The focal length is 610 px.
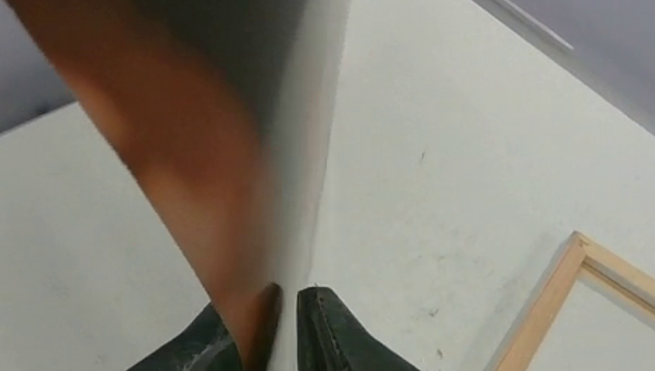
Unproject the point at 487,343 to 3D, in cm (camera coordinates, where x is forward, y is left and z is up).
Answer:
(39.1, -10.2, -10.2)

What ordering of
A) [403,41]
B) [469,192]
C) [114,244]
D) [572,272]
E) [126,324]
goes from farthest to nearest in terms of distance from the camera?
[403,41]
[469,192]
[572,272]
[114,244]
[126,324]

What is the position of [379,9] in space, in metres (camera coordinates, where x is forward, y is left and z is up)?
(0.583, -0.047, 0.164)

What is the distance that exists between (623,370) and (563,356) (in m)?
0.040

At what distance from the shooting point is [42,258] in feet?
1.208

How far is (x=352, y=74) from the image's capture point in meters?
0.521

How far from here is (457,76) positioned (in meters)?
0.545

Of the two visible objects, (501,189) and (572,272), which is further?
(501,189)

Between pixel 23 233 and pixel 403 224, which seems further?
pixel 403 224

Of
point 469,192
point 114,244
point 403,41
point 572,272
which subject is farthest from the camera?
point 403,41

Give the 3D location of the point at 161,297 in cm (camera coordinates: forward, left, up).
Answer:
(36.7, 10.3, -6.9)

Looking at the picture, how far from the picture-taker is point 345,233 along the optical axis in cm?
42.3

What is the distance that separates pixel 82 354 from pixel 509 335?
26.7cm

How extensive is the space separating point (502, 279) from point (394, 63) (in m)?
0.216

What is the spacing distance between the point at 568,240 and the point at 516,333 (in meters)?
0.090

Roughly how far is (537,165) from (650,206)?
0.092 metres

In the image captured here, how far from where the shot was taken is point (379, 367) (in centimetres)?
9.1

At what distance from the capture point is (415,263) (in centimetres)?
41.8

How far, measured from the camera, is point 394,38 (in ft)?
1.838

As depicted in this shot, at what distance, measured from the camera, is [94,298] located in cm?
35.9

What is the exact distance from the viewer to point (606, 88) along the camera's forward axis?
575mm

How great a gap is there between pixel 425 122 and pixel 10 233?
0.319 metres

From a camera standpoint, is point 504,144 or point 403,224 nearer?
point 403,224
